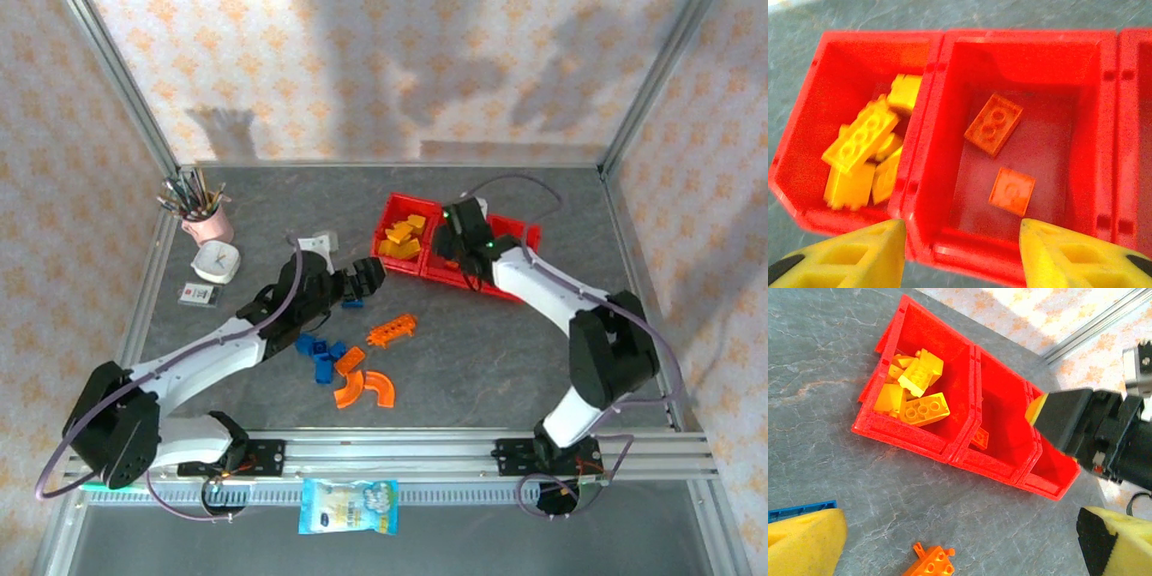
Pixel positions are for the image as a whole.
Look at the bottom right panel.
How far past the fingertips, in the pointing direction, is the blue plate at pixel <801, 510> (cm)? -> 7.3 cm in the pointing direction.
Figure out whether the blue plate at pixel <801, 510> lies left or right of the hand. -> Looks like left.
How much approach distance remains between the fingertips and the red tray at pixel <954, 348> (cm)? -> The red tray at pixel <954, 348> is 29.9 cm ahead.
